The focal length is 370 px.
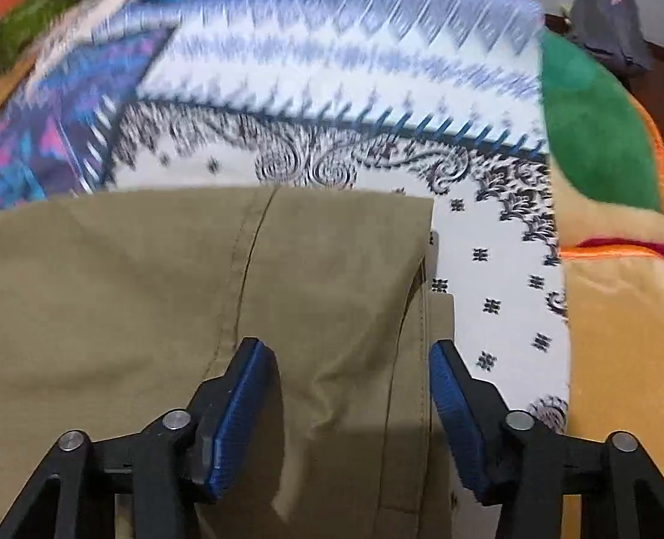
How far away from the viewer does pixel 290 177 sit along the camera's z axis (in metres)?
0.170

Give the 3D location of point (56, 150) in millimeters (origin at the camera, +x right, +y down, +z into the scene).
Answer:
(-171, -72, 175)

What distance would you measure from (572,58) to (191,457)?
274mm

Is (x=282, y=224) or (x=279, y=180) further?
(x=279, y=180)

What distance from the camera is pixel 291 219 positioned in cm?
13.1

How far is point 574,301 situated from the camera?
132mm

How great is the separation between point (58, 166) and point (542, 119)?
0.928 feet

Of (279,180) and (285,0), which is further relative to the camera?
(285,0)

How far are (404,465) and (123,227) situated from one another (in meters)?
0.134

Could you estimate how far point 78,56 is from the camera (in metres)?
0.204

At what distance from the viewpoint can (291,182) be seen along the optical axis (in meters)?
0.169

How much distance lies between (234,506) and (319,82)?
194 millimetres

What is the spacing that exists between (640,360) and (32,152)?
355mm

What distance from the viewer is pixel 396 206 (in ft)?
0.433

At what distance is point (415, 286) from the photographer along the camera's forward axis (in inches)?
5.00

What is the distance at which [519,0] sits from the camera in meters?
0.158

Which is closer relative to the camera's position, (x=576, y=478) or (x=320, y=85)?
(x=576, y=478)

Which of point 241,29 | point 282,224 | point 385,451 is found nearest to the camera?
point 385,451

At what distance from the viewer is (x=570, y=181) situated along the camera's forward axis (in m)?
0.160

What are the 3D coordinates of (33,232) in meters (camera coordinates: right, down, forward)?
(-0.145, -0.016, 0.137)

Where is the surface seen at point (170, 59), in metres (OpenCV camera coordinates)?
(-0.099, -0.126, 0.186)

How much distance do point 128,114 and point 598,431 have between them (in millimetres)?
272

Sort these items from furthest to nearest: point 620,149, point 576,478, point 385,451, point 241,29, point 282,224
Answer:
point 241,29
point 620,149
point 282,224
point 385,451
point 576,478
